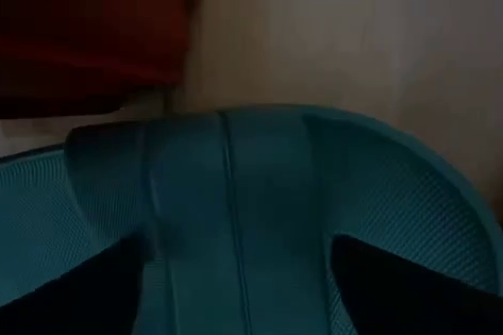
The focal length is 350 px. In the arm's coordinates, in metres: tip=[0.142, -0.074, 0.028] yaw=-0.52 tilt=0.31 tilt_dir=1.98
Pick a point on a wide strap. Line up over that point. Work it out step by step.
Wide strap: pixel (227, 181)
Spot straight below the gripper: (242, 248)
Error right in the picture ≈ -0.005 m
Error up in the picture ≈ 0.023 m
Picture right, in the arm's axes = (cos(yaw), sin(yaw)) = (cos(-0.52), sin(-0.52)) = (0.868, -0.497)
Picture up, in the arm's axes = (-sin(yaw), cos(yaw)) = (0.497, 0.868)
Move = error right × picture right + error up × picture up = -0.005 × (0.868, -0.497) + 0.023 × (0.497, 0.868) = (0.007, 0.022) m
New position = tip + move = (0.142, -0.074) + (0.007, 0.022) = (0.149, -0.052) m
Length of the move = √(0.007² + 0.022²) = 0.023 m
Lined up before moving (within 0.02 m)? 0.023 ≥ 0.02, so no
